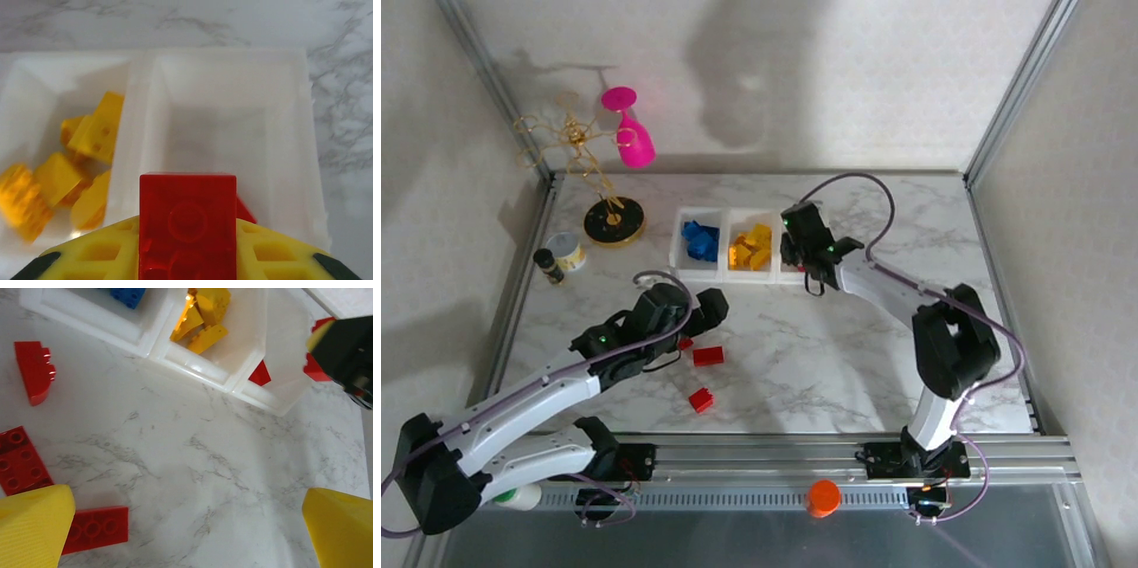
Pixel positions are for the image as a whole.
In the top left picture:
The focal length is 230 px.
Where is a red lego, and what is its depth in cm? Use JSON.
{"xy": [188, 219], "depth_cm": 7.1}
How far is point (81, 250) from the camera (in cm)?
6.5
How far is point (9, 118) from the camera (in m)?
0.186
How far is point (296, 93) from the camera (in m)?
0.160
